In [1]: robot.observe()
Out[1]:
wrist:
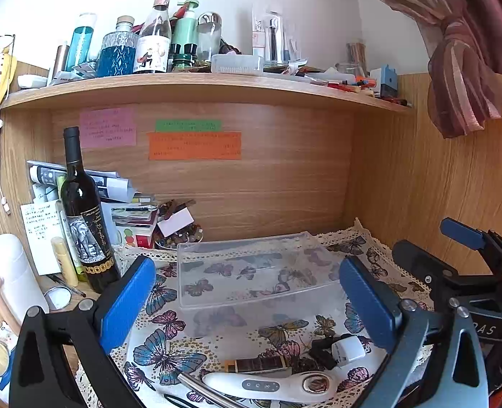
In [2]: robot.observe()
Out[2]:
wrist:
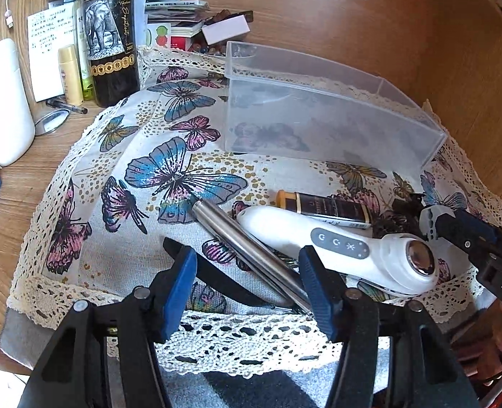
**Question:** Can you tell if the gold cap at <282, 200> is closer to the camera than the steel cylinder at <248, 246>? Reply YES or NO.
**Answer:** NO

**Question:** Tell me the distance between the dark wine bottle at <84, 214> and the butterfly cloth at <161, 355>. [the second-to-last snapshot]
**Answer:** 233mm

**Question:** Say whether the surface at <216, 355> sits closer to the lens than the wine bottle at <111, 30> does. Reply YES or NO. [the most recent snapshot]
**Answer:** YES

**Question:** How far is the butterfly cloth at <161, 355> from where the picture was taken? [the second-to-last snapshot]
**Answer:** 228mm

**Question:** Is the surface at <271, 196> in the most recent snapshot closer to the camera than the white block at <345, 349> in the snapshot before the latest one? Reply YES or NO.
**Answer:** YES

